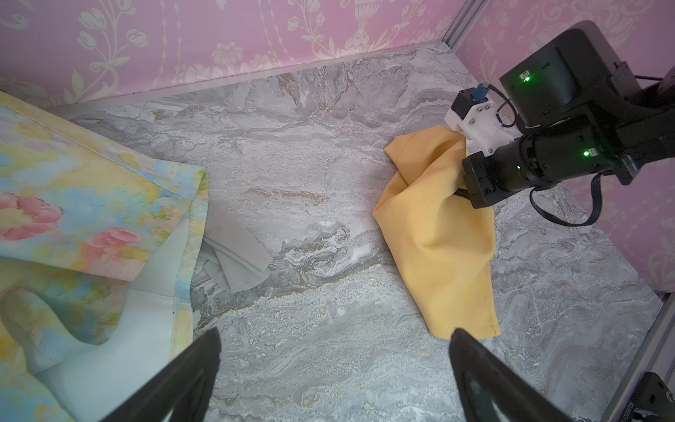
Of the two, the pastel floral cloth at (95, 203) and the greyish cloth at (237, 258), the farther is the greyish cloth.
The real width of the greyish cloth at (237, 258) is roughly 92 millimetres.
